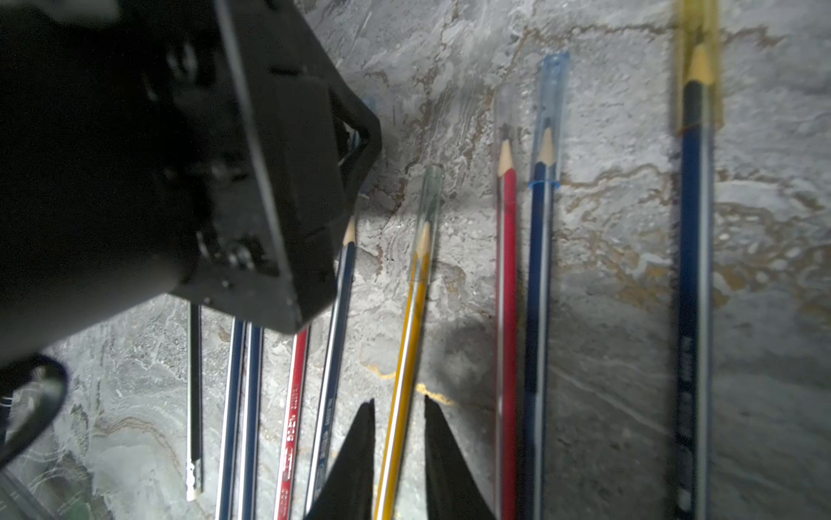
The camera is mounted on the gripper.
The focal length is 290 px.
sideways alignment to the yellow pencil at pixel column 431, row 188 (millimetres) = right: 12
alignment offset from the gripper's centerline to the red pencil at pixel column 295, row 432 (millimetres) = left: 55, then down: 52
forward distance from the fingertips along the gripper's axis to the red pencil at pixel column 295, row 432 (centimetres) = 3.1
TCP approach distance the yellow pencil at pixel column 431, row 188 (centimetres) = 6.8
